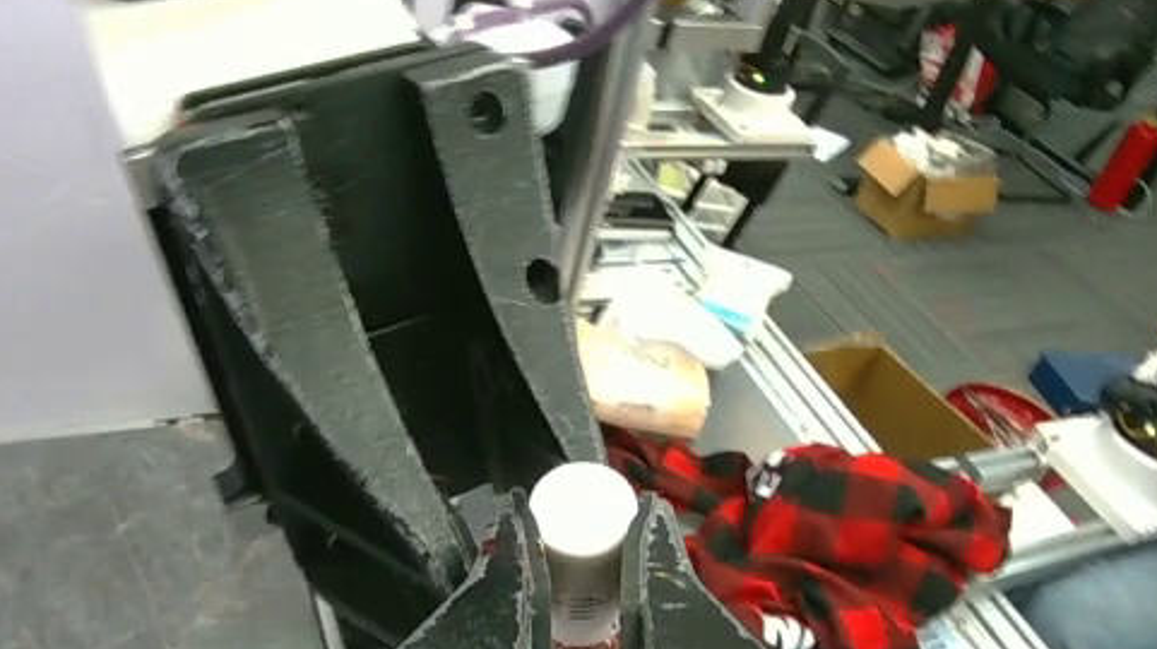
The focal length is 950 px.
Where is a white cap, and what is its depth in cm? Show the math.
Location: (580, 503)
Edge pixels: (532, 509), (636, 509)
Span in the image = 636 - 532 = 104 px
Actual span ≈ 1.5 cm
Distance from the camera = focal length × actual span / span in the image = 950 × 1.5 / 104 = 13.7 cm
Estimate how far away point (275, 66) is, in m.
0.174
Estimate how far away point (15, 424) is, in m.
0.804
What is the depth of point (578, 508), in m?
0.135
